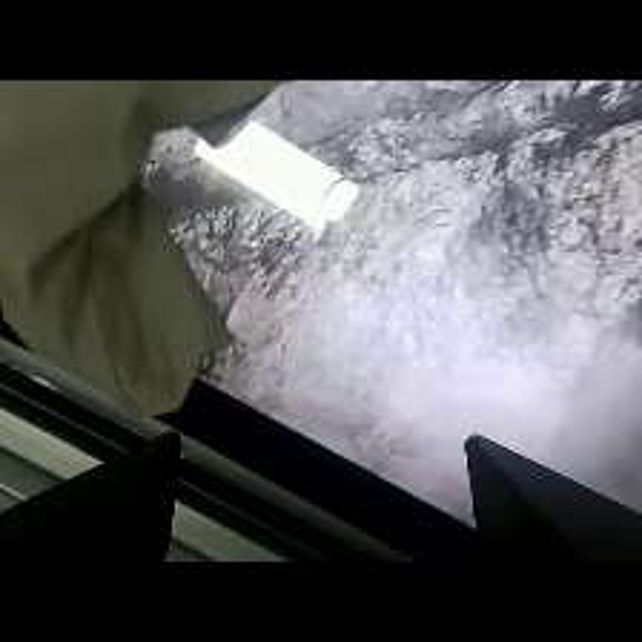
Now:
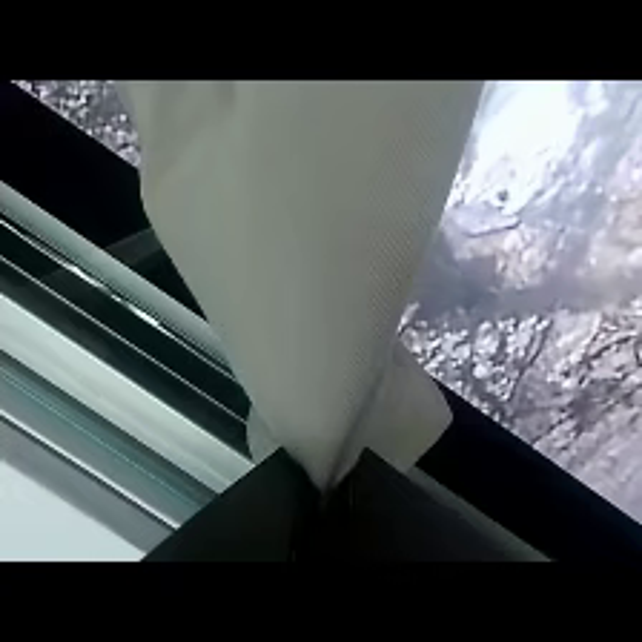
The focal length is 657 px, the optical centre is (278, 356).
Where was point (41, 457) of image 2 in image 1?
out of view
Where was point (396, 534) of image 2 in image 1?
on the gripper
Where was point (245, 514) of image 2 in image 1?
on the gripper
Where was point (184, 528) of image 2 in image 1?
on the gripper
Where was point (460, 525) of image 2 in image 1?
on the gripper
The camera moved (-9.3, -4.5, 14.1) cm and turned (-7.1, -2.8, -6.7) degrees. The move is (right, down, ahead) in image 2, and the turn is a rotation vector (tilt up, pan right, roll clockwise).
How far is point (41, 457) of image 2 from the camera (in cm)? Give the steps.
In image 1: out of view, so can't triangulate
Estimated depth ≈ 31.1 cm
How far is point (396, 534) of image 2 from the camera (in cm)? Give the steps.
In image 1: it moves with the camera, so can't triangulate
Estimated depth ≈ 11.1 cm
